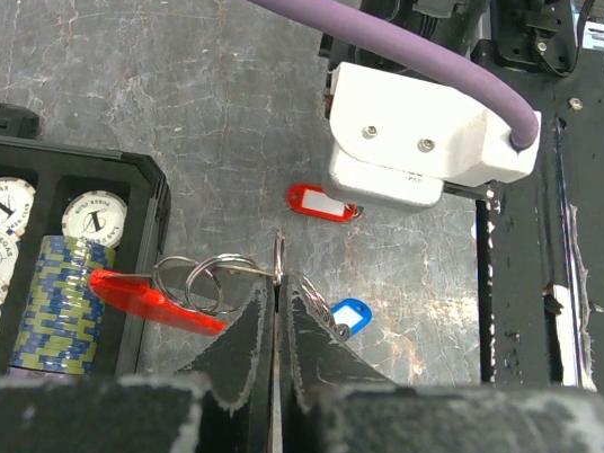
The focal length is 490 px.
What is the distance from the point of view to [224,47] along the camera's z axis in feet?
1.257

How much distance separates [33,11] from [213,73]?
0.151m

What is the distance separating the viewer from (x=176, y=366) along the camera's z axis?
298 mm

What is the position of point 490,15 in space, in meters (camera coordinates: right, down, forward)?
(0.163, -0.183, 0.427)

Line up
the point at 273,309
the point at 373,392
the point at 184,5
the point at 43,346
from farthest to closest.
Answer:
the point at 184,5
the point at 43,346
the point at 273,309
the point at 373,392

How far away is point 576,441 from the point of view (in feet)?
0.105

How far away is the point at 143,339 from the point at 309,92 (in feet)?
0.715

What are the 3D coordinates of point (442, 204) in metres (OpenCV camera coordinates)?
(0.103, -0.016, 0.362)

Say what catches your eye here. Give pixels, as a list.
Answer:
- keyring (210, 282)

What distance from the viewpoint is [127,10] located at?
1.256 feet

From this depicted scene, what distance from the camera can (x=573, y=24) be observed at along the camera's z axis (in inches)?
16.95

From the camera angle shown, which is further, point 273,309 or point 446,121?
point 446,121

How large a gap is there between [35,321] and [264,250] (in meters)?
0.148

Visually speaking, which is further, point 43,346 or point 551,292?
point 551,292

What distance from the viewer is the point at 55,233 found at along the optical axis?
272 millimetres

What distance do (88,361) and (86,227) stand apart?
8.2 centimetres

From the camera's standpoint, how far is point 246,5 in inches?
15.76

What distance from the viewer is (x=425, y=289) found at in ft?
1.109
